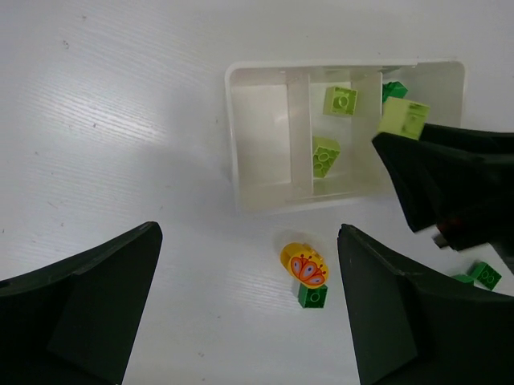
Operator: Would shoving the lime brick at (x=340, y=99) rightward bring it closer to the middle of the picture?
Robot: No
Operator: Suppose the wrist-camera picture is spun 180 degrees. Of the small green brick at (x=311, y=298) or the lime brick at (x=340, y=99), which ends up closer to the image's top?
Robot: The small green brick
Operator: If y coordinates were measured upward from the bottom edge of the photo, which of the lime brick at (x=340, y=99) or the small green brick at (x=311, y=298) would have the larger y?
Robot: The lime brick
Operator: Relative to the lime brick at (x=340, y=99), is a leftward gripper move in the camera view a move toward or away from it?
Robot: Away from
Operator: Is the small green brick at (x=311, y=298) inside a full-height crop that spans from the image's left edge to the gripper?
Robot: No
